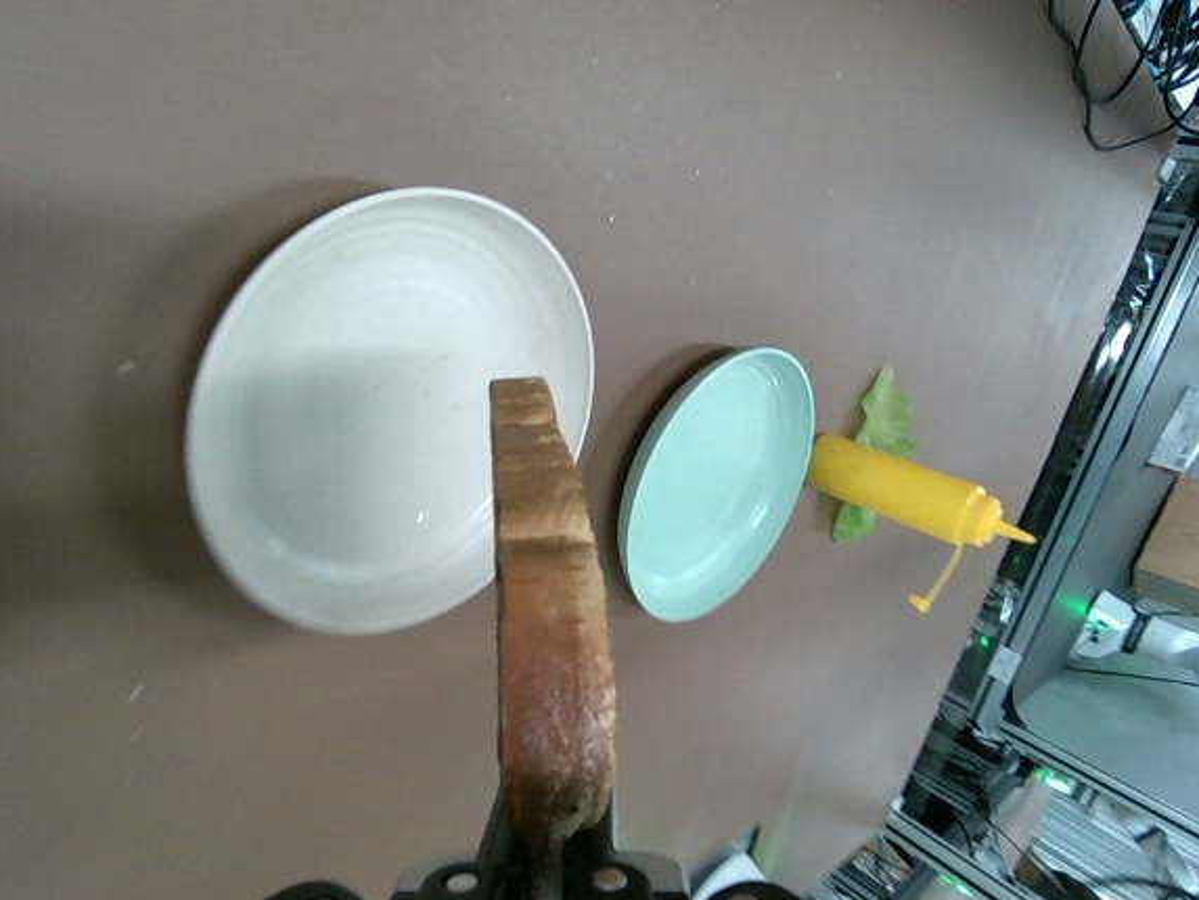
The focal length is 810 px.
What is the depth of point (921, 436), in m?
0.882
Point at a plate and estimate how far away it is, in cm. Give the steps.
Location: (340, 417)
Endpoints: (251, 599), (517, 213)
Apparent span = √((517 - 251)² + (599 - 213)²) = 469 px
Real span ≈ 20.2 cm
Depth = focal length · real span / apparent span = 810 · 20.2 / 469 = 34.9 cm
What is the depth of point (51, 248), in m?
0.258
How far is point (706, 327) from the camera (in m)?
0.525
